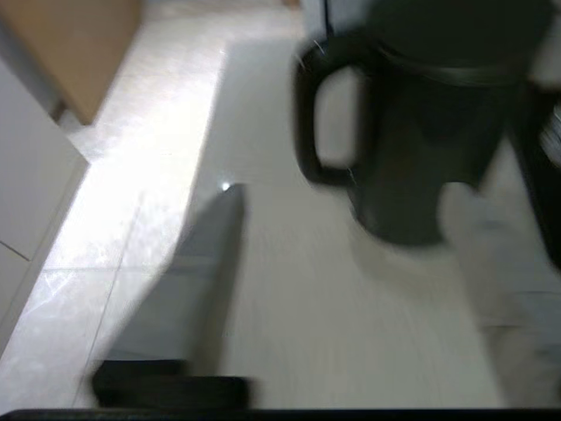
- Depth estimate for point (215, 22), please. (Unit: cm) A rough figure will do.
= 250
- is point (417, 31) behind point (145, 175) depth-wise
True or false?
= False.
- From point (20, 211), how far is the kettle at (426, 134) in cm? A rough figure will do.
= 158
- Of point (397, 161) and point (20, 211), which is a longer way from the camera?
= point (20, 211)
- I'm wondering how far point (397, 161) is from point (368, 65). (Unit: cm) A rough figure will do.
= 8
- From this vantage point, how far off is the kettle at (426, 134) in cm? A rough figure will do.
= 28
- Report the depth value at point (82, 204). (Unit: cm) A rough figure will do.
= 172
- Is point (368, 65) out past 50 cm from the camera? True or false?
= False.
